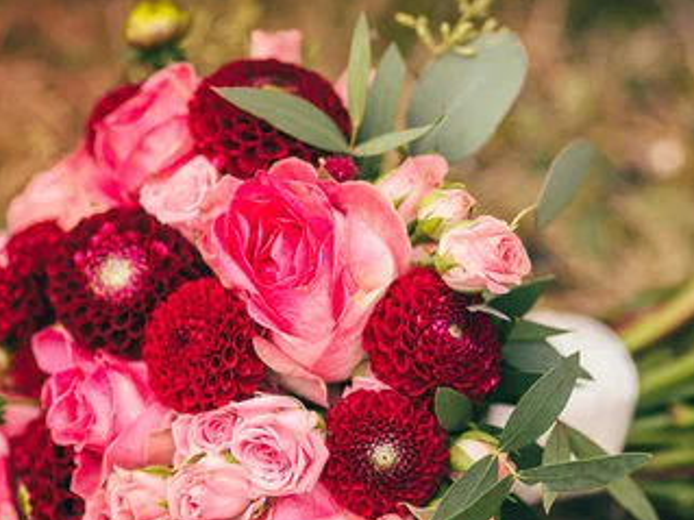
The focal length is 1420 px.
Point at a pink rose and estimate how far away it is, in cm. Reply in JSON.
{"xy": [307, 268], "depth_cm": 43.1}
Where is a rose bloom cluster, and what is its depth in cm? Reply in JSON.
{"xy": [227, 392], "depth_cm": 44.3}
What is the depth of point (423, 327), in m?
0.44
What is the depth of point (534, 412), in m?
0.45
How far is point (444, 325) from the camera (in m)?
0.44
